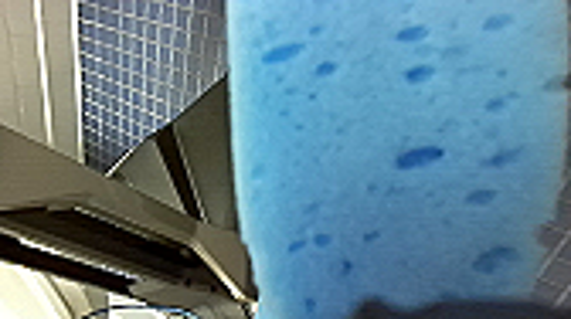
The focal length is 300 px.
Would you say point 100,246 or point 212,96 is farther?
point 212,96

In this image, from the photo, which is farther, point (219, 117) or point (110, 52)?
point (110, 52)

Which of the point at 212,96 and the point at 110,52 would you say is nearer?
the point at 212,96

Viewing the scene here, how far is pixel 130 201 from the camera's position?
0.982 feet

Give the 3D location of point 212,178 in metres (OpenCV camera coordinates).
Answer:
(-0.112, 0.028, 0.513)

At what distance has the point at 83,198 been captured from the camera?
0.266 metres

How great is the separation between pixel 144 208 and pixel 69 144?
1050mm

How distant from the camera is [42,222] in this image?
0.792 feet

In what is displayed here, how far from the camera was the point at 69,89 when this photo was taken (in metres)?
1.056

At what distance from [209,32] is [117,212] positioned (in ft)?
1.929

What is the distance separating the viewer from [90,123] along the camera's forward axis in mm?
1095

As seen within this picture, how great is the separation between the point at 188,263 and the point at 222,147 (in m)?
0.209

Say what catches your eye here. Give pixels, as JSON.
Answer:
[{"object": "sponge", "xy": [392, 154]}]

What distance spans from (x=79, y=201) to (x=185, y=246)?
0.388ft

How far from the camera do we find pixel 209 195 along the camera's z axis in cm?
52.2

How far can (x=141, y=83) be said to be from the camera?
2.972 feet

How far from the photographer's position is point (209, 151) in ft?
1.688

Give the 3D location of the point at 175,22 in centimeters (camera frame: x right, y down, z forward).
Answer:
(-27.0, -37.0, 77.9)
